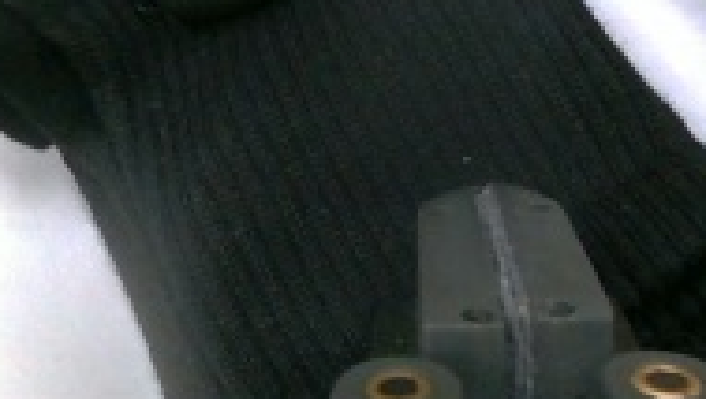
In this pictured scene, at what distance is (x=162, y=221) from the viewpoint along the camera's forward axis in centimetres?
10.9

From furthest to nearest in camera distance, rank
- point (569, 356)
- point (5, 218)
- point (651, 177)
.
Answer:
1. point (5, 218)
2. point (651, 177)
3. point (569, 356)

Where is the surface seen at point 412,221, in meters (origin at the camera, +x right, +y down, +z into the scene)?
(0.008, 0.003, 0.102)

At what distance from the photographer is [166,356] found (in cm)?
10.5

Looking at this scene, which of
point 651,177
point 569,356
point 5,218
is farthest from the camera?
point 5,218

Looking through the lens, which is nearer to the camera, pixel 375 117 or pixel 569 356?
pixel 569 356

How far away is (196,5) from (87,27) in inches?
0.59

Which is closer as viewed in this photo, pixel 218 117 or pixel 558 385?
pixel 558 385

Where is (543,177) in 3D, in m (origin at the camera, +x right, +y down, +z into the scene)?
(0.024, -0.003, 0.102)

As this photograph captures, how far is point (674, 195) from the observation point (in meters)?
0.097

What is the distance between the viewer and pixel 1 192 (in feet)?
0.491

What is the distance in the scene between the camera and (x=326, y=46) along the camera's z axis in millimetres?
115

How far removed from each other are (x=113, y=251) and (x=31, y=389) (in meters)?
0.029

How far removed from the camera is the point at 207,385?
9.9 centimetres

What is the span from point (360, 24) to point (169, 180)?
34mm

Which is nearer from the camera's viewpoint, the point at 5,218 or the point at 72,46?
the point at 72,46

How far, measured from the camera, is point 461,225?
90 mm

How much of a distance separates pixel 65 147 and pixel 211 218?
1.23 inches

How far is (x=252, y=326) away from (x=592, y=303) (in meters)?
0.044

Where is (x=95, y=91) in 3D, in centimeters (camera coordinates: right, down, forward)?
(-3.6, -1.5, 11.7)

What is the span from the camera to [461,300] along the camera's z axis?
75 millimetres

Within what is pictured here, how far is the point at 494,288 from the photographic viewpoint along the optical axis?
7.7cm

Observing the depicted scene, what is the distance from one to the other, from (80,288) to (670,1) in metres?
0.117
